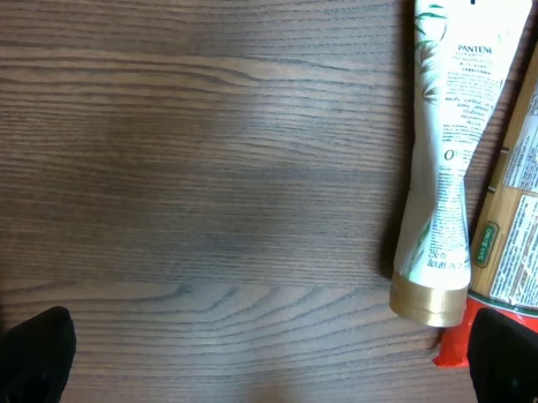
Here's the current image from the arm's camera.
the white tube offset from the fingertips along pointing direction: 17.7 centimetres
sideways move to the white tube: right 12.3 centimetres
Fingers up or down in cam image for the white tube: up
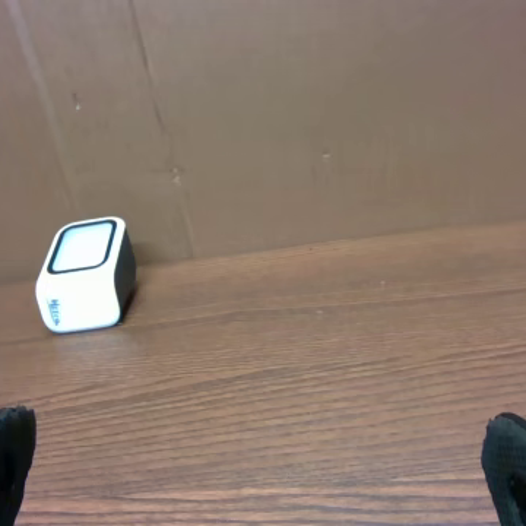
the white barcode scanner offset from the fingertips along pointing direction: 37.6 centimetres
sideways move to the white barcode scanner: left 18.7 centimetres
